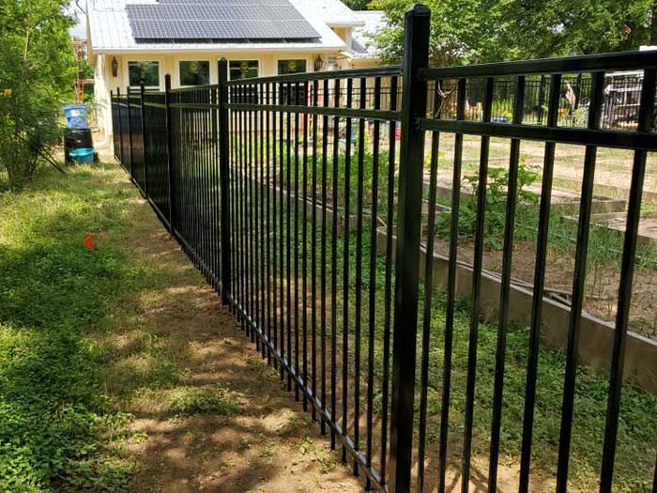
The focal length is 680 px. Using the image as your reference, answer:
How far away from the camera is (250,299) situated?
481 cm

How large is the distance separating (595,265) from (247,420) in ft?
10.3

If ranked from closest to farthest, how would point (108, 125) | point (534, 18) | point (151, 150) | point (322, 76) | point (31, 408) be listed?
1. point (322, 76)
2. point (31, 408)
3. point (151, 150)
4. point (108, 125)
5. point (534, 18)

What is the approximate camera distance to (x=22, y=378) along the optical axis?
12.7 feet

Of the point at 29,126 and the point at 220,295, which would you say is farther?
the point at 29,126

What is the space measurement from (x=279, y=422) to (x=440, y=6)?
2672 cm

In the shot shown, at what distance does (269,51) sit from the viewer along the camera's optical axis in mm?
22906

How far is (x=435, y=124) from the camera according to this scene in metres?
2.11

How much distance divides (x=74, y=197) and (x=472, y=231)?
6604 mm

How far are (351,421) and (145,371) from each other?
4.56 ft

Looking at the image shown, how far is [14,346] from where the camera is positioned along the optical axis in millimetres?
4355

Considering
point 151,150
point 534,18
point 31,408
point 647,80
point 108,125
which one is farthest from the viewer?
point 534,18

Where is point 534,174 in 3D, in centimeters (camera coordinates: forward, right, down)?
(634, 193, -68)

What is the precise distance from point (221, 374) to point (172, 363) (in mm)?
349

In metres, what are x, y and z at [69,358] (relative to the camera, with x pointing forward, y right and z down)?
(4.25, -1.62, 0.70)

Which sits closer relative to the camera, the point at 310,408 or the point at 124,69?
the point at 310,408

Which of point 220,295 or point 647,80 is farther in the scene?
point 220,295

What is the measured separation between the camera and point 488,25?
28469 mm

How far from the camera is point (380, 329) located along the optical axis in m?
4.87

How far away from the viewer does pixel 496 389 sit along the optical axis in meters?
1.98

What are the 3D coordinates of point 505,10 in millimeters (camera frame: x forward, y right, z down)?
(30484, 7971, -10614)

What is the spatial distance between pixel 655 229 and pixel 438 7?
2292 cm

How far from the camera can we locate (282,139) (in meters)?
3.67
